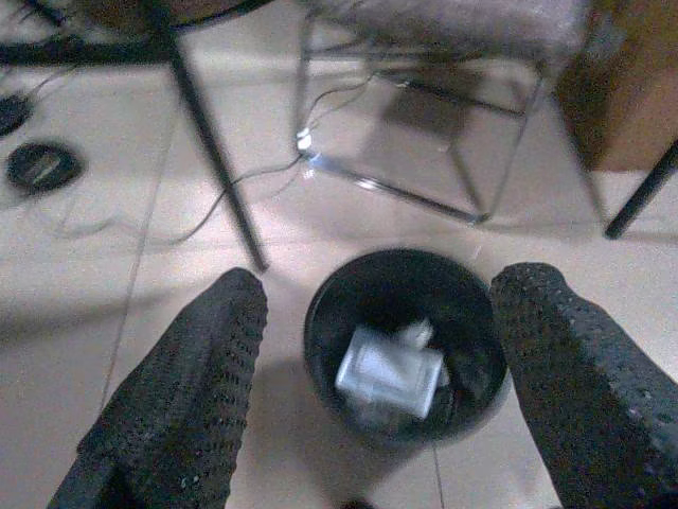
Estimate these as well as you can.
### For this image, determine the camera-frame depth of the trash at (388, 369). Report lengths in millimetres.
656 millimetres

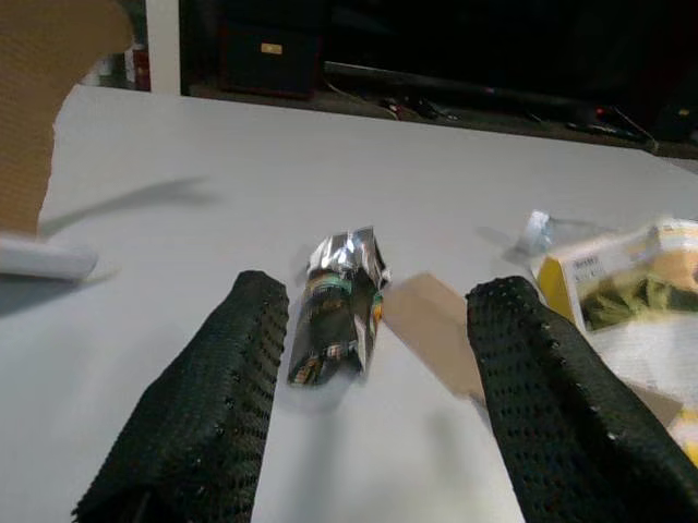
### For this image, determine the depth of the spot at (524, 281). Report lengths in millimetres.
90 millimetres

